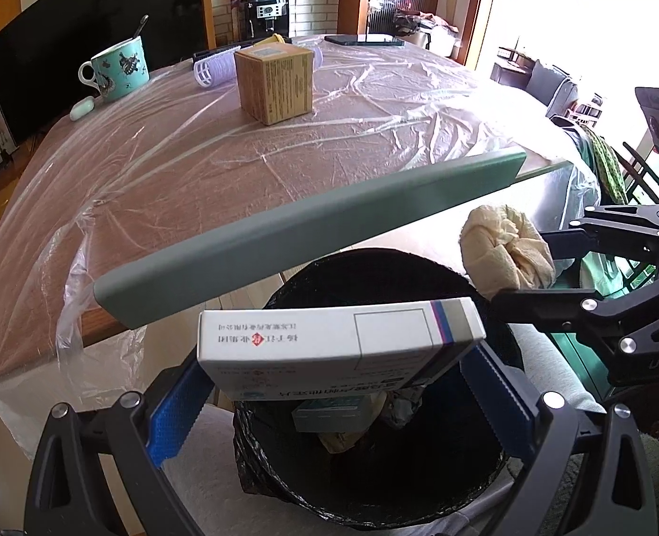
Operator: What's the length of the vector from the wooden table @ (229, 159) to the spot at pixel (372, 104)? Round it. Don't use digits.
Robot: six inches
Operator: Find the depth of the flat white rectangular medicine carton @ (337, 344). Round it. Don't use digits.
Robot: three inches
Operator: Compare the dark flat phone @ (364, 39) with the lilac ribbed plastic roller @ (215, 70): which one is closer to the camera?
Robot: the lilac ribbed plastic roller
